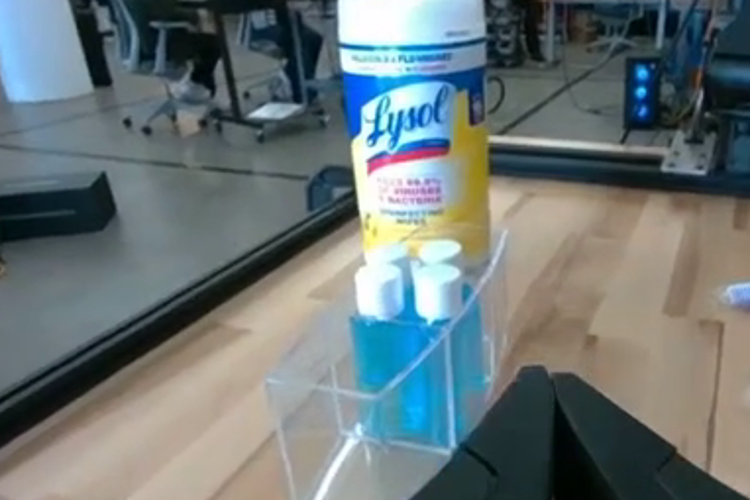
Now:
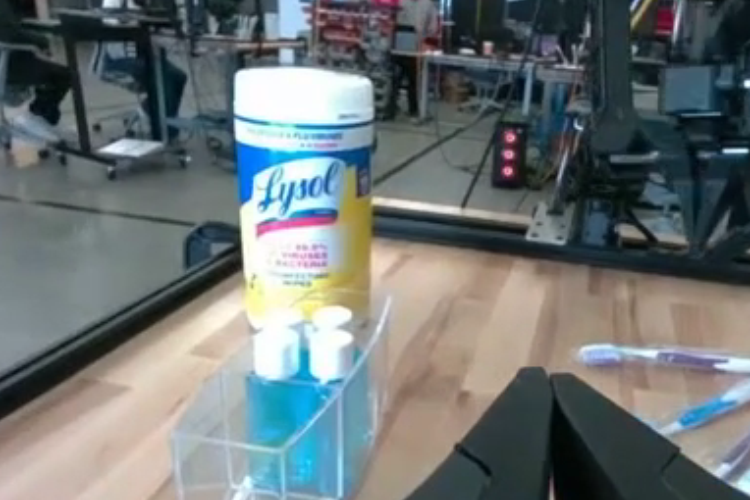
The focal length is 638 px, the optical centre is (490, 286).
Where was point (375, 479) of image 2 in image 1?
hidden
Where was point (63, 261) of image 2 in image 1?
[222, 221]
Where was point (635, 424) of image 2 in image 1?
on the gripper
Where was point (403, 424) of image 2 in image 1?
hidden
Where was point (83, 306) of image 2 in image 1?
hidden
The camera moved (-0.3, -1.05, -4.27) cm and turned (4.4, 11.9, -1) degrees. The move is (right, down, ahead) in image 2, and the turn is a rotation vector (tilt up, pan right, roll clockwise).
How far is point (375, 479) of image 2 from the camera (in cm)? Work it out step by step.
Match in image 1: hidden, so can't triangulate
Estimated depth ≈ 34.0 cm
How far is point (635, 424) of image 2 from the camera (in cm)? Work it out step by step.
Match in image 1: it moves with the camera, so can't triangulate
Estimated depth ≈ 8.3 cm
